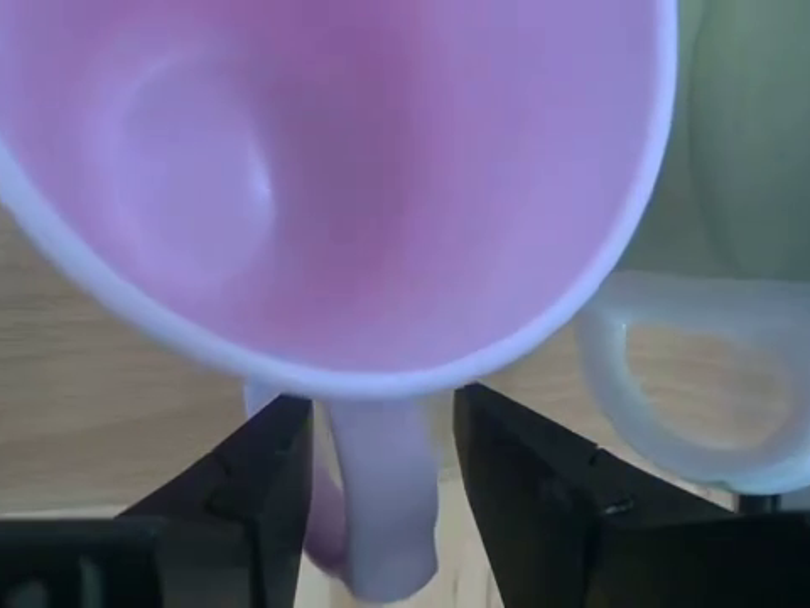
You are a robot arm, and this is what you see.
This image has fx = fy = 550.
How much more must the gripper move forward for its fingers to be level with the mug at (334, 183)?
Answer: 0.039 meters
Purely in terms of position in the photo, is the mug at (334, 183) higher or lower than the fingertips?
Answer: higher
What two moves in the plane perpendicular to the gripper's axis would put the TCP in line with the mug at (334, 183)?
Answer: left 0.010 meters and up 0.037 meters
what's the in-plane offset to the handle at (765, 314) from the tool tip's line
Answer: right 0.074 meters and up 0.017 meters
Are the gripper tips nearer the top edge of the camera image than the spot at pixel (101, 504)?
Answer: yes
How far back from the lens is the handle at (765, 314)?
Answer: 0.105 meters
